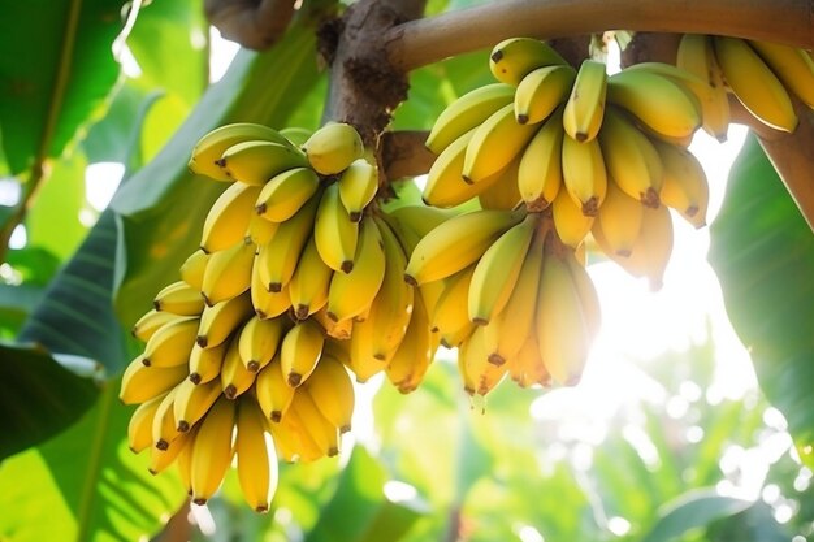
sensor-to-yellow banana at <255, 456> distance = 143 cm.
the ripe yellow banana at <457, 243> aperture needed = 4 cm.
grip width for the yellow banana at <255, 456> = 4 cm.
